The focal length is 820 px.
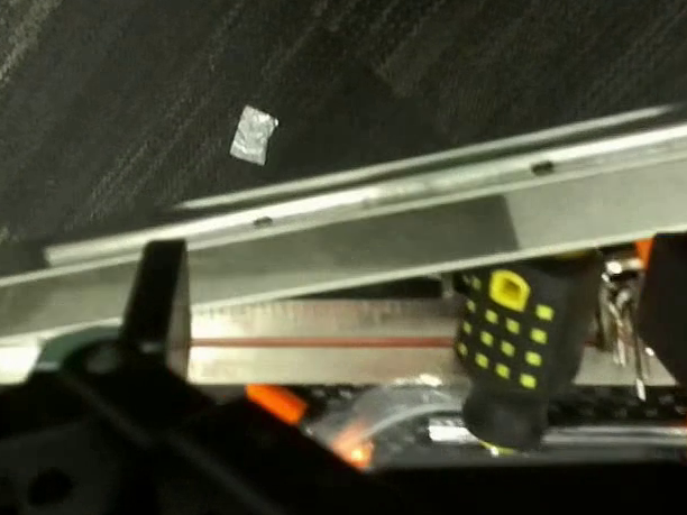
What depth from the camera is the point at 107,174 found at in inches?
43.71

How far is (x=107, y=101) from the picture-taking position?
1090mm

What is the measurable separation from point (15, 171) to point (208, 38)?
0.338m

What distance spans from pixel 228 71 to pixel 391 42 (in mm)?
213

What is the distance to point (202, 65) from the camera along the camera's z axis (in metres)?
1.061

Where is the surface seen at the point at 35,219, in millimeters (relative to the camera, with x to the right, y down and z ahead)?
(-435, -54, 1140)

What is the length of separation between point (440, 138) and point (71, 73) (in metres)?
0.502

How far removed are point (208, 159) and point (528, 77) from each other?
0.418 m

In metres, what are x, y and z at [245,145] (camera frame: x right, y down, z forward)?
(-0.129, -0.147, 1.072)

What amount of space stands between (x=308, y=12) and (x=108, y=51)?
275mm

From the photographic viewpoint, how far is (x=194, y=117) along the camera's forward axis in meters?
1.076

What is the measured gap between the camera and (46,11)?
3.550ft

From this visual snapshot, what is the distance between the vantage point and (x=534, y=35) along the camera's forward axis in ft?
3.250

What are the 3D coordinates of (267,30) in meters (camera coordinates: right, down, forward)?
(-0.097, -0.289, 1.039)

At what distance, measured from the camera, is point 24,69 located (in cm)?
110.3

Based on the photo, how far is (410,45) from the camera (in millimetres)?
1017

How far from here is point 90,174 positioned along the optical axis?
43.86 inches

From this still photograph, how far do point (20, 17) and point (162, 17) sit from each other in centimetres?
20.4
